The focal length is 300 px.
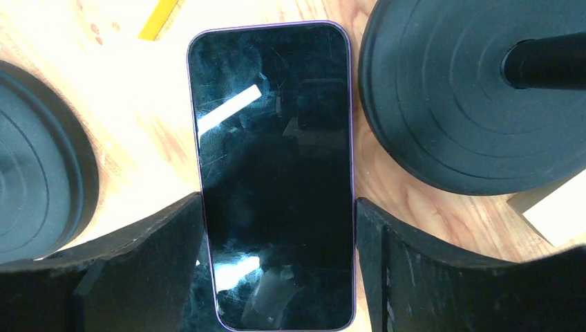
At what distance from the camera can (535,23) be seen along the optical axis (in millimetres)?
104

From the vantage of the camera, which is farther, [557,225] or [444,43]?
[557,225]

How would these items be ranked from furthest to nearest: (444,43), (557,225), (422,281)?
(557,225) → (444,43) → (422,281)

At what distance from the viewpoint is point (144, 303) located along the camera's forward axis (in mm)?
88

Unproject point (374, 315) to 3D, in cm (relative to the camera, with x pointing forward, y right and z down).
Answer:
(10.5, 3.0, 5.4)

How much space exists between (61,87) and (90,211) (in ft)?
0.219

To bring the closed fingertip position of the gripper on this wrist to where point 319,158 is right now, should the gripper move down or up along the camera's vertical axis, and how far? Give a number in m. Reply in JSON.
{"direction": "up", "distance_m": 0.020}

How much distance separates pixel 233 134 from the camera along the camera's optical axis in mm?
134

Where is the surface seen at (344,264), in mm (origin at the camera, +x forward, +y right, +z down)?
(142, 26, 48)

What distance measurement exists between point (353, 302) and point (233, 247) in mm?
65

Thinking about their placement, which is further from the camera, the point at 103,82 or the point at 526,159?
the point at 103,82

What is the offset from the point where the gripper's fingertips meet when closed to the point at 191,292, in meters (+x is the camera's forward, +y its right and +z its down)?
(0.015, -0.049, 0.054)

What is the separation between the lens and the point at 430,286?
62 millimetres

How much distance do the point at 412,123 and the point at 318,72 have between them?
4.4 centimetres

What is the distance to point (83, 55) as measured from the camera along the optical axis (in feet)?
0.462

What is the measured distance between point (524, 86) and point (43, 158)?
0.204 m

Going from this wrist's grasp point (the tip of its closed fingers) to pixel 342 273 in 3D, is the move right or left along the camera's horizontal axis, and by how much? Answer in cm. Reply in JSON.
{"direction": "right", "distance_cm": 3.1}

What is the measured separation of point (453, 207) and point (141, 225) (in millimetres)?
140

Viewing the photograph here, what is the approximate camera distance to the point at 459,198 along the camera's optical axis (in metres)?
0.145

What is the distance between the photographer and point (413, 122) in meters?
0.120

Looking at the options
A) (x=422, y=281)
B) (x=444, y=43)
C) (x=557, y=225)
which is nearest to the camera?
(x=422, y=281)

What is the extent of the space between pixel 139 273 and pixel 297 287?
3.26 inches

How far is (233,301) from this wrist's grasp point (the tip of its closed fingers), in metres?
0.059

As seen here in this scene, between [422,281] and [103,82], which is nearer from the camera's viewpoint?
[422,281]

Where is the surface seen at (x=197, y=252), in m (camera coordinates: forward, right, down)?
(0.135, -0.042, 0.040)

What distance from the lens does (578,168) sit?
120 millimetres

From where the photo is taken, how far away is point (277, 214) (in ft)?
0.459
